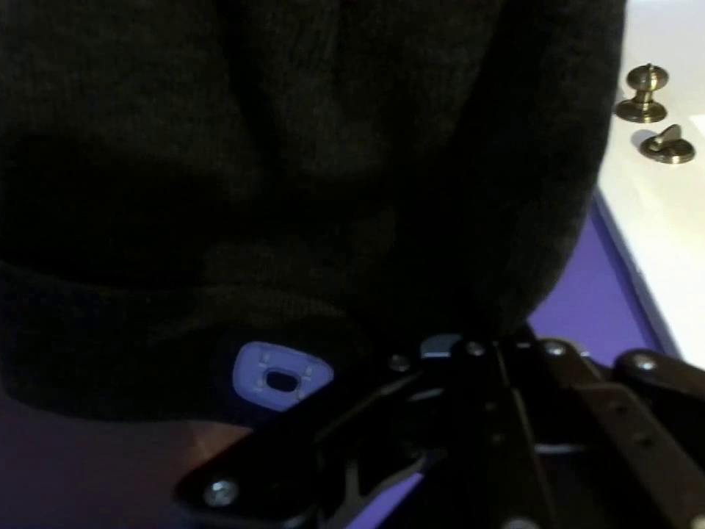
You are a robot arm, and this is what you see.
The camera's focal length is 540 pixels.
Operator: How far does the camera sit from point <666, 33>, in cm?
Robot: 98.0 cm
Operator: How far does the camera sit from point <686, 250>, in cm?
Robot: 52.3 cm
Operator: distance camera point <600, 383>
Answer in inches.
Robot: 4.1 in
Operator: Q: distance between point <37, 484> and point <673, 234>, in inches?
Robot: 22.8 in
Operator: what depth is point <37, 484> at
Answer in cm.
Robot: 31.0 cm
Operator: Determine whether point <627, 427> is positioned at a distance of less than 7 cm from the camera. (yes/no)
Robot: No
